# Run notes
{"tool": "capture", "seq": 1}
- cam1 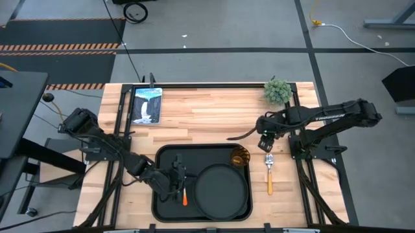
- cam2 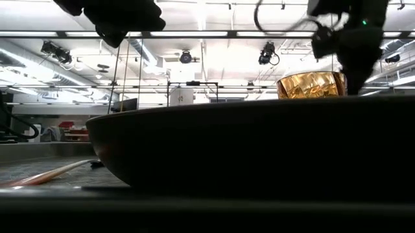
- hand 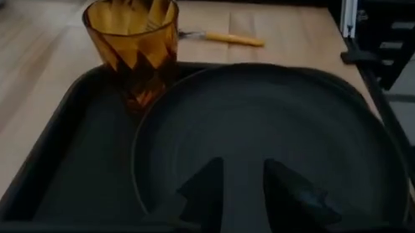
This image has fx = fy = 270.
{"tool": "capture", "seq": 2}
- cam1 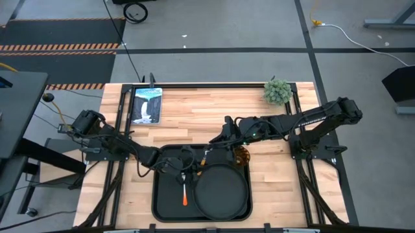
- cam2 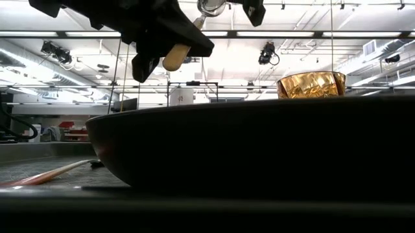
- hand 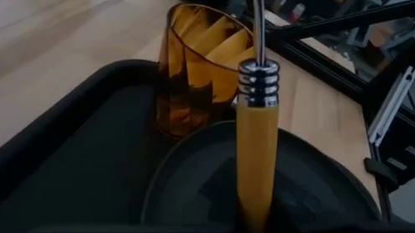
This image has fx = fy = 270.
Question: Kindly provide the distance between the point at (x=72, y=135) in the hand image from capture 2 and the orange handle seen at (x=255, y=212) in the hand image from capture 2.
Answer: 0.215 metres

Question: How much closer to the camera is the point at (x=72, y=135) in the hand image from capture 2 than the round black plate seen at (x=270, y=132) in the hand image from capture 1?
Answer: 0.057 metres

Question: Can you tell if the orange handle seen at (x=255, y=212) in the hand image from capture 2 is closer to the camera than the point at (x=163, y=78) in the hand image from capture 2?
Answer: yes

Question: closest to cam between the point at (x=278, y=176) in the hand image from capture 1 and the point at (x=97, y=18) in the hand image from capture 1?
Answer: the point at (x=278, y=176) in the hand image from capture 1

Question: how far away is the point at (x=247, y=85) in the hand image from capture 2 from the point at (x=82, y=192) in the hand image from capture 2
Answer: 0.192 metres

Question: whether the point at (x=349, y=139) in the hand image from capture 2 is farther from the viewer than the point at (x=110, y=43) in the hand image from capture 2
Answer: yes

